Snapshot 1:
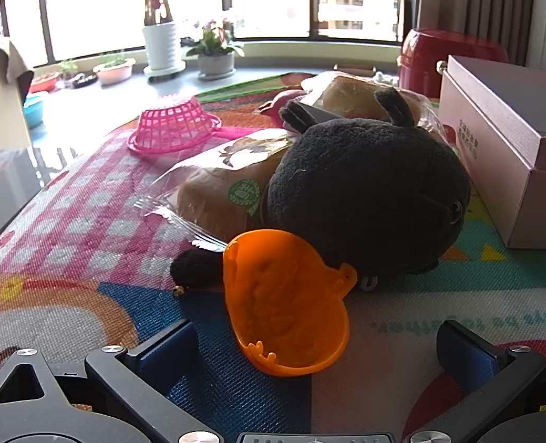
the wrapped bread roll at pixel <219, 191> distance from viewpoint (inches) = 7.5
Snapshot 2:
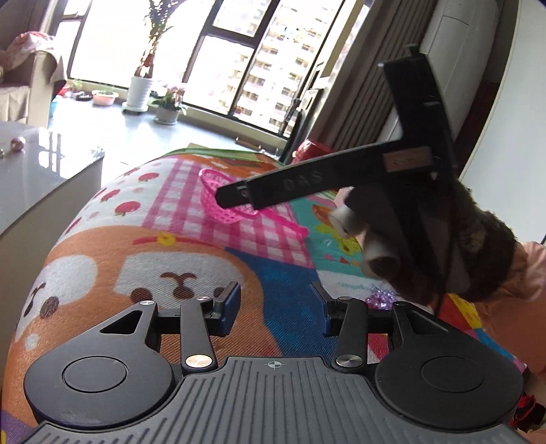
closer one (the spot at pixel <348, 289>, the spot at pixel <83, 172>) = spot at pixel <348, 289>
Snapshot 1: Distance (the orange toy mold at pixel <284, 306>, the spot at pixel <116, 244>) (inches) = 4.4
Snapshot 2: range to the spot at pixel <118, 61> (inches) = 91.8
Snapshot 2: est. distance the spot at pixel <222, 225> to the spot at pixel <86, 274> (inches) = 6.1
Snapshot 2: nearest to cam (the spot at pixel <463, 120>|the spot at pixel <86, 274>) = spot at pixel <86, 274>
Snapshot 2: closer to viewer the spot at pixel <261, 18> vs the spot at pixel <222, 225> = spot at pixel <222, 225>
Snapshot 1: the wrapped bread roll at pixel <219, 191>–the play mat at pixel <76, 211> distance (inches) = 4.5
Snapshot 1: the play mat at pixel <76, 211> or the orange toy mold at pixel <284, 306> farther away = play mat
